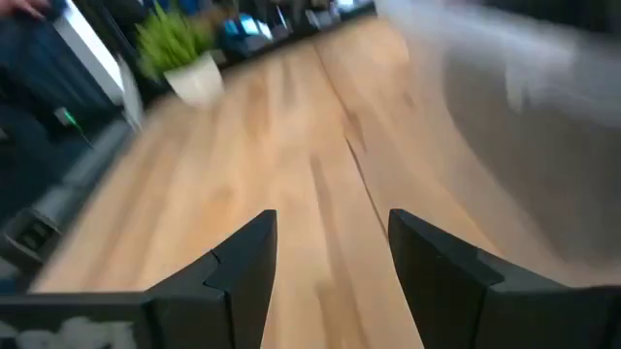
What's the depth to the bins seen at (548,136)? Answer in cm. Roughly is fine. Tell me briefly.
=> Roughly 26 centimeters from the viewpoint.
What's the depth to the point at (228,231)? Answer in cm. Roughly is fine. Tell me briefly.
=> Roughly 30 centimeters from the viewpoint.
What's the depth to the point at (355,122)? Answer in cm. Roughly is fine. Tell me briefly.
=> Roughly 37 centimeters from the viewpoint.
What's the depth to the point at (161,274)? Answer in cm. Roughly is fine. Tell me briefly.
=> Roughly 29 centimeters from the viewpoint.
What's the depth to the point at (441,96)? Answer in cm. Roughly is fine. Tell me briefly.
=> Roughly 35 centimeters from the viewpoint.
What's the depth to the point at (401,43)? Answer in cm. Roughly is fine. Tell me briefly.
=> Roughly 50 centimeters from the viewpoint.
